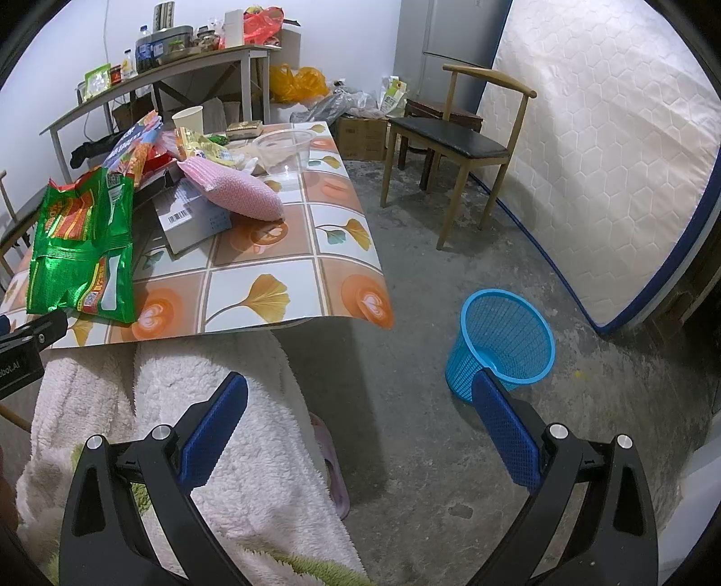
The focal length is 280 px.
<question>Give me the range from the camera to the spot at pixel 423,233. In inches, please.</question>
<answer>43.9 in</answer>
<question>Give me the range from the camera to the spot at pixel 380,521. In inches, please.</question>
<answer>18.0 in</answer>
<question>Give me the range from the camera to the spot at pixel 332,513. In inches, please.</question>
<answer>8.6 in</answer>
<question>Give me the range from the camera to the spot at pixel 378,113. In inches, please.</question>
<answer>55.1 in</answer>
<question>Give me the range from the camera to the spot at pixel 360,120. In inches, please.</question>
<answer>53.5 in</answer>
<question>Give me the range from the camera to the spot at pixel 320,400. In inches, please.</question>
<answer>25.2 in</answer>
